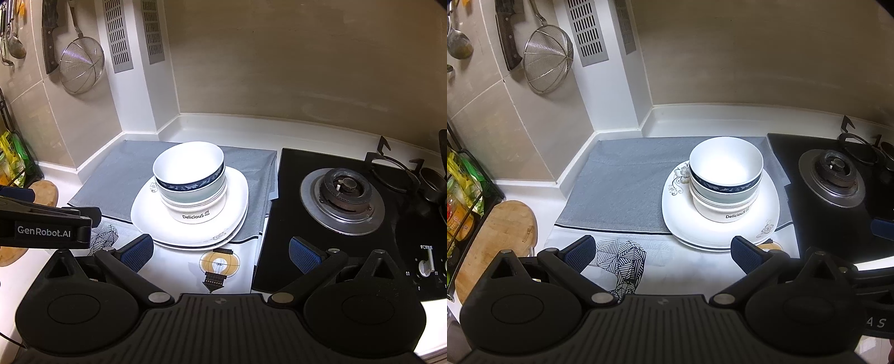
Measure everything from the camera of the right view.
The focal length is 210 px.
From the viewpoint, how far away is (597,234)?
16.01 inches

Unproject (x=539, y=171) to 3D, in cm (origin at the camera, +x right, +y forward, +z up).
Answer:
(-30.8, 44.6, 4.8)

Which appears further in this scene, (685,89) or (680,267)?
(685,89)

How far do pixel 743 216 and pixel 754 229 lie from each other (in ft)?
0.112

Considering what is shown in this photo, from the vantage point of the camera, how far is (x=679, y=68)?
1.798 ft

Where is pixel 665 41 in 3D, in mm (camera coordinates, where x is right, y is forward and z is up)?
(-1, 495, 431)

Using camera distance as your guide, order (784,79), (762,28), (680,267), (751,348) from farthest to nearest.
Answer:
1. (784,79)
2. (762,28)
3. (680,267)
4. (751,348)

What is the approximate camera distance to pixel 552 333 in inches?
1.58

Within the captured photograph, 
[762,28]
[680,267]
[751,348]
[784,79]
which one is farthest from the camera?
[784,79]

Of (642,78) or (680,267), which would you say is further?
(642,78)

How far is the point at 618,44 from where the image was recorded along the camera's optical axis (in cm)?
40.7

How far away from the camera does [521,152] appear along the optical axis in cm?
40.9

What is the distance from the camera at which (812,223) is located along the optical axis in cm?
33.3

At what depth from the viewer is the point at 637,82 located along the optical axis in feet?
1.748

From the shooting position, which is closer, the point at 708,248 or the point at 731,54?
the point at 708,248

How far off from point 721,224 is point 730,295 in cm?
31.3

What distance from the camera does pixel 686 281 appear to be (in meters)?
0.313

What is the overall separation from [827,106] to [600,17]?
0.730 m

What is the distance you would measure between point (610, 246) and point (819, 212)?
43.2 centimetres

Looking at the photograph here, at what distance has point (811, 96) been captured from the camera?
0.500 m

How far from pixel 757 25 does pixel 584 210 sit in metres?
0.676

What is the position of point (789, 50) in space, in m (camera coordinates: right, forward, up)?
(0.366, 0.424, 0.409)

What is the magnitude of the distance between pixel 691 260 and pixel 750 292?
28.6 cm
